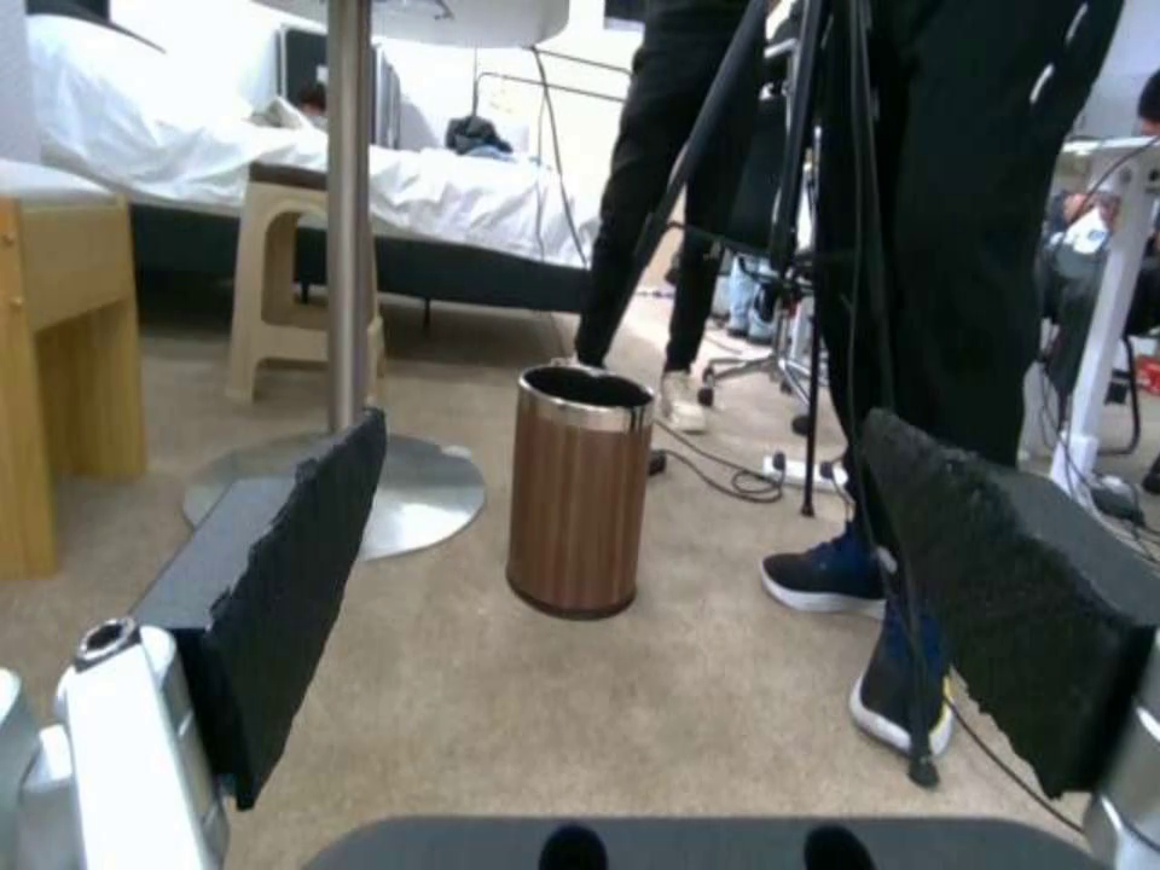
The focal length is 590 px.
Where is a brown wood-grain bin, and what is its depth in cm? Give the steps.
Pixel: (581, 506)
Edge pixels: (511, 487), (644, 496)
Span in the image = sqrt((644 - 511)^2 + (496 - 487)^2) = 133 px
Actual span: about 22.0 cm
Distance = focal length * actual span / span in the image = 590 * 22.0 / 133 = 97.6 cm
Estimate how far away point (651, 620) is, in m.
0.982
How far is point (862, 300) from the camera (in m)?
0.828
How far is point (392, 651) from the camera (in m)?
0.834
